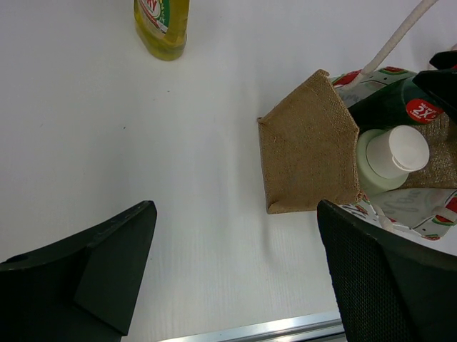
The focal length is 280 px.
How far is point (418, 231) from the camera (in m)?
0.305
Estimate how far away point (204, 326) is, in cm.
33.9
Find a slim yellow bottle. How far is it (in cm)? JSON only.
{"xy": [161, 19], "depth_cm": 31.6}
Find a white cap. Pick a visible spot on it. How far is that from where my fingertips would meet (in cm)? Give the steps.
Where the fingertips would meet: at (233, 207), depth ~ 14.9 cm
White cap: at (398, 152), depth ~ 26.7 cm
Ahead = object depth - fingertip depth = 26.7 - 14.9 = 11.8 cm
Right of the fingertips ~ 16.0 cm
Down from the fingertips ~ -3.7 cm
Straight-line distance = sqrt(ahead**2 + right**2 + down**2) = sqrt(11.8**2 + 16.0**2 + (-3.7)**2) = 20.2 cm
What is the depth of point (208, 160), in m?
0.378
